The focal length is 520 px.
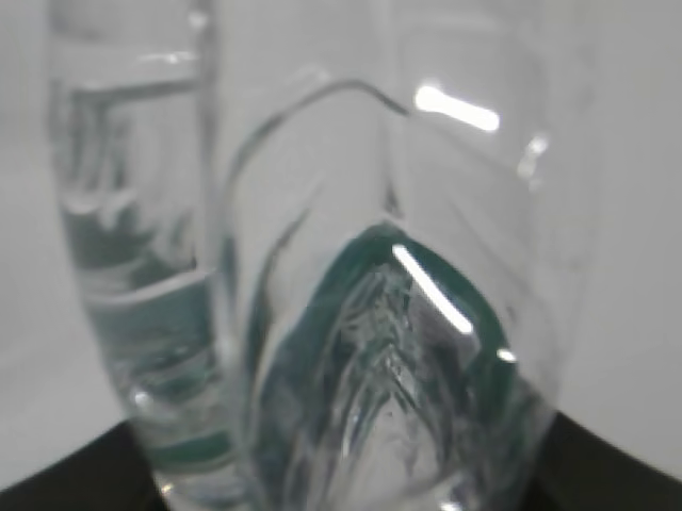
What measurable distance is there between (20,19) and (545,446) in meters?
0.263

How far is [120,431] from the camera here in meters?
0.077

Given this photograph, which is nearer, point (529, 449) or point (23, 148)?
point (529, 449)

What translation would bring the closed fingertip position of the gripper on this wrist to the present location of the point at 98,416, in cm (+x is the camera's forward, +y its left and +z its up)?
(17.3, 13.5, -7.5)

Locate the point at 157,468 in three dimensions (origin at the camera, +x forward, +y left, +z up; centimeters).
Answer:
(6.7, 2.4, -3.0)

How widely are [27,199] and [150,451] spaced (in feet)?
0.694

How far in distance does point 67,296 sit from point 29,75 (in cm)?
10.8

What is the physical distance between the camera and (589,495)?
2.35 inches

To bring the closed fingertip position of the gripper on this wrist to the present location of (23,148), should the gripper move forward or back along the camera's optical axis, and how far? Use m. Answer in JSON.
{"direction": "forward", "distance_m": 0.117}

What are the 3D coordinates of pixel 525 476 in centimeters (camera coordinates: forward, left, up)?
(6.7, -2.3, -3.1)

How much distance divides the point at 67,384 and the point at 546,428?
0.862 feet

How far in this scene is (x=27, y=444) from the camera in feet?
0.813

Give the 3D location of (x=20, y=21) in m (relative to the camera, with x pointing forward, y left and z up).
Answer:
(0.231, 0.142, 0.094)

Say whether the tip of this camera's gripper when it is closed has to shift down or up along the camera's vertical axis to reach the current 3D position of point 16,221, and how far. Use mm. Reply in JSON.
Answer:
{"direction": "up", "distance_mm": 32}

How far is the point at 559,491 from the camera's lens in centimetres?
6.1

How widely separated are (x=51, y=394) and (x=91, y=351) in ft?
0.100

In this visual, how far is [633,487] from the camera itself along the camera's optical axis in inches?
2.43

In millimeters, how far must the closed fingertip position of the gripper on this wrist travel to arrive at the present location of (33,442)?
209

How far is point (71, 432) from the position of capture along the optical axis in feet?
0.905

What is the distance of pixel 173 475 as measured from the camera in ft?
0.227

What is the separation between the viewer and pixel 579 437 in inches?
2.91

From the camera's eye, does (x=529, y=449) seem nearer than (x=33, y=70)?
Yes

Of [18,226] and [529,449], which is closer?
[529,449]

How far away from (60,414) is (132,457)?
9.34 inches

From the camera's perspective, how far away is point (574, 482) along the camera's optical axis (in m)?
0.063
